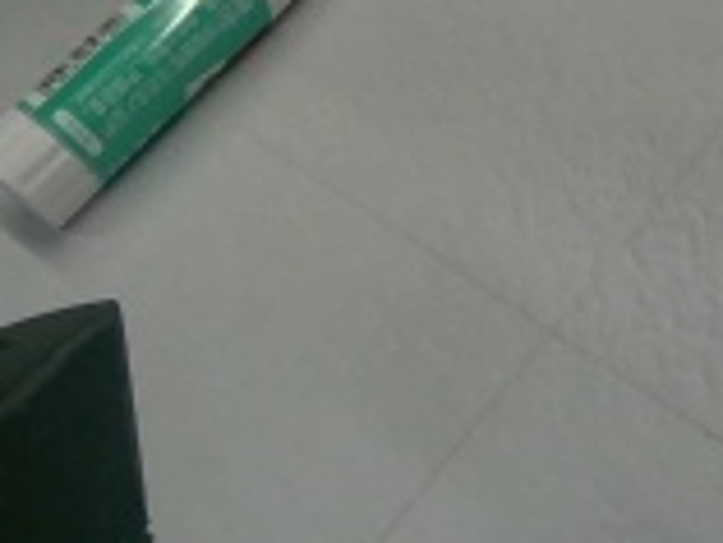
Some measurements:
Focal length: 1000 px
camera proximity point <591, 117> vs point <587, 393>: Point <587, 393>
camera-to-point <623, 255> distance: 19.5 centimeters
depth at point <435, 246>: 21.1 centimeters
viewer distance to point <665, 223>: 19.5 centimeters
